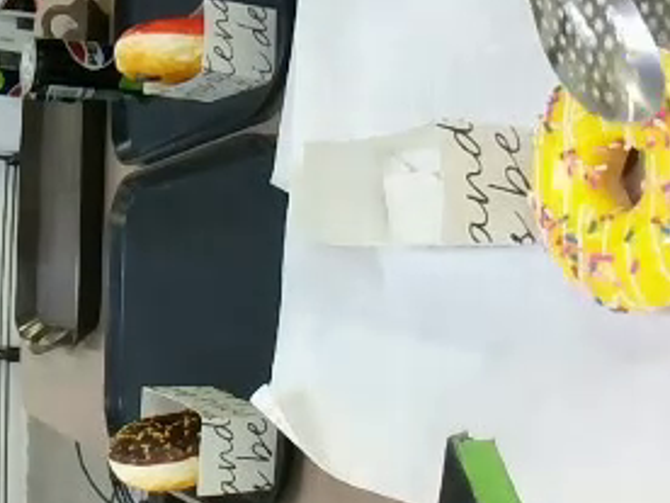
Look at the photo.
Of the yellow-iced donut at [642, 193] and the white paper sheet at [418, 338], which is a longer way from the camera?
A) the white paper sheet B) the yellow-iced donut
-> A
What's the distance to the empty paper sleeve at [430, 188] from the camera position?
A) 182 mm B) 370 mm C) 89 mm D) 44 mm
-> B
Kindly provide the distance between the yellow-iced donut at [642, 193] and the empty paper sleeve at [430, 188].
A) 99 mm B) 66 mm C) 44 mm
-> A
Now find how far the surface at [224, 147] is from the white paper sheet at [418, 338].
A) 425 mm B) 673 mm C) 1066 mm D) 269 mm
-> D
